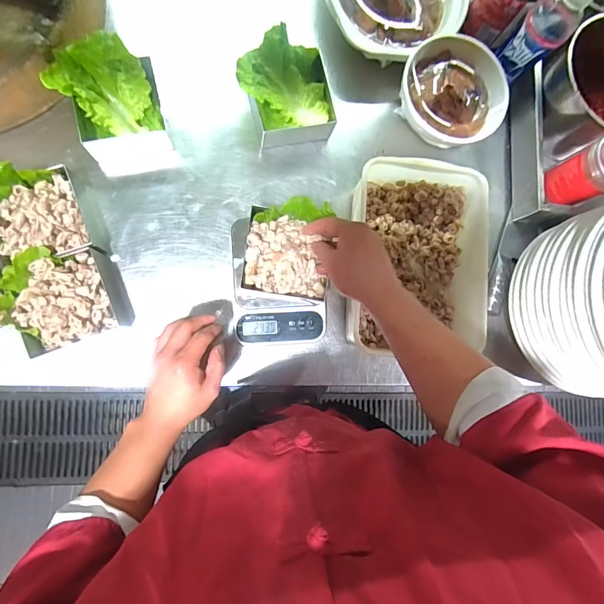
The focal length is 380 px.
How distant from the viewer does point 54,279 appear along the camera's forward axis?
0.51m

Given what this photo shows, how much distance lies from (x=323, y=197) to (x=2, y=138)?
1.655ft

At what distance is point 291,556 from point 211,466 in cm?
14.0

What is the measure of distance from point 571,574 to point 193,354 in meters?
0.38

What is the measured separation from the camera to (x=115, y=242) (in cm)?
59.2

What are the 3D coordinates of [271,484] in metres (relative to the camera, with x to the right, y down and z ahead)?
(-0.025, 0.153, 0.323)

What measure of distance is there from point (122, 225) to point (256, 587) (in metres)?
0.53

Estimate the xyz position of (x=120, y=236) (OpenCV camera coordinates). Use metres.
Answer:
(-0.280, -0.102, 0.592)

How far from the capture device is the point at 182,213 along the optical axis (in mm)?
604

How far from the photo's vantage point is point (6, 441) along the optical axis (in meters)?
1.27

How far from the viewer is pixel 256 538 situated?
0.27m

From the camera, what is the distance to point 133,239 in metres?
0.59

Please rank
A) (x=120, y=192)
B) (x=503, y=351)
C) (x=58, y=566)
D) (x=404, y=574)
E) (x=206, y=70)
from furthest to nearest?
(x=206, y=70)
(x=503, y=351)
(x=120, y=192)
(x=58, y=566)
(x=404, y=574)

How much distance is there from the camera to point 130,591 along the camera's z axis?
0.26 meters

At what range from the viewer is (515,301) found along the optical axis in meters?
0.63

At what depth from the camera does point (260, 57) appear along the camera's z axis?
58.1 cm

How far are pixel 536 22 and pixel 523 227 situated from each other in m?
0.32

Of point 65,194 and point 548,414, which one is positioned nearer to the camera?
point 548,414

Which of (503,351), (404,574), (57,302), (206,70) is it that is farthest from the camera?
(206,70)

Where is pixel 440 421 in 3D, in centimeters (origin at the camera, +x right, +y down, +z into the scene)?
(14.3, 12.3, 39.5)

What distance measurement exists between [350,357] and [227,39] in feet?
3.11

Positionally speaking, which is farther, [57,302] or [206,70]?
[206,70]

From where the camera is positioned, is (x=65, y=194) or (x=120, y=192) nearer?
(x=65, y=194)
